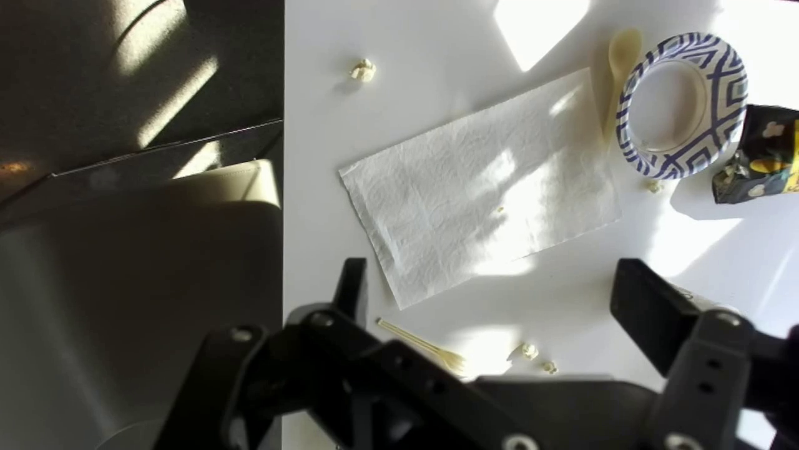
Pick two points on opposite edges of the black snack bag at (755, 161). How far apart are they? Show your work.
Physical size ~ 11.1 cm
Edges: (755, 105), (755, 198)
Size in the image = 198 - 105 = 93 px
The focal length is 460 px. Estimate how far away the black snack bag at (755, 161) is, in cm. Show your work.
Distance from the camera = focal length * physical size / size in the image = 460 * 11.1 / 93 = 54.9 cm
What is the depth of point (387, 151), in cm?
47.5
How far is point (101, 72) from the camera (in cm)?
108.2
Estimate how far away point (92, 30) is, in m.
1.050
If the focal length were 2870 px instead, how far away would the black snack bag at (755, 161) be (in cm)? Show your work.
Distance from the camera = focal length * physical size / size in the image = 2870 * 11.1 / 93 = 342.5 cm
